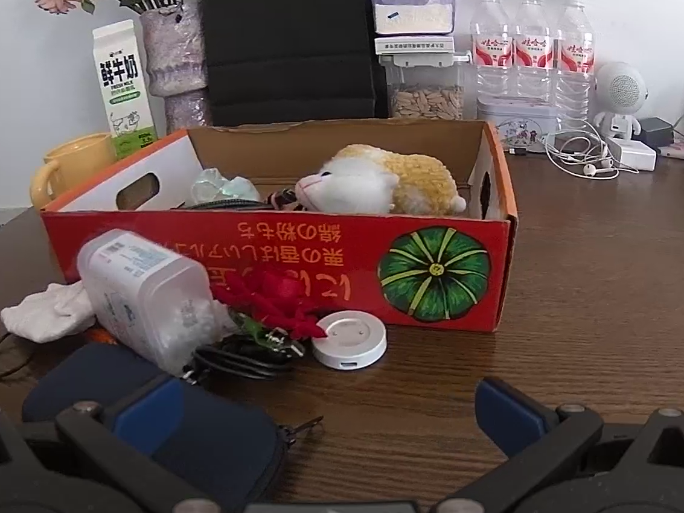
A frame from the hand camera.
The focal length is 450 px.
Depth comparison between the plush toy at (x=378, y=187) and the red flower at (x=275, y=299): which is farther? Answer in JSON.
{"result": "plush toy"}

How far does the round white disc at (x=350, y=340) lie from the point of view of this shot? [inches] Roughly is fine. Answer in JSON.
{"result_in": 9}

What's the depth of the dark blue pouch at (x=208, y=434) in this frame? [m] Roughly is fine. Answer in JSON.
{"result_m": 0.17}

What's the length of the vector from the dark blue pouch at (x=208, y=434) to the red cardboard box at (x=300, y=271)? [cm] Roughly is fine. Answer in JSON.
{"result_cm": 11}

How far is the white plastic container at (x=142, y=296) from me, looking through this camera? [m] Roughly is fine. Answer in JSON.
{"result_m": 0.20}

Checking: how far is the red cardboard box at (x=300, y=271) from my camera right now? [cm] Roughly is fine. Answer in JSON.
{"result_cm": 25}

